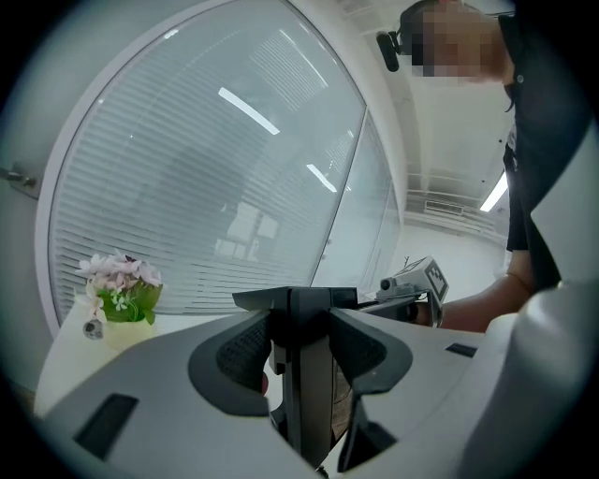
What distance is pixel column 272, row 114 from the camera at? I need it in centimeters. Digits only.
41.8
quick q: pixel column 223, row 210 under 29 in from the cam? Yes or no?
Yes
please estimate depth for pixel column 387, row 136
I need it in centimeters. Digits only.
120.6
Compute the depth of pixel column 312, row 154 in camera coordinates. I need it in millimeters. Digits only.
589
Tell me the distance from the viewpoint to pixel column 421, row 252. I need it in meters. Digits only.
2.458
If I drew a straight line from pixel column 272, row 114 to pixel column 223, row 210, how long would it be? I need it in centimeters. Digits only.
40.2
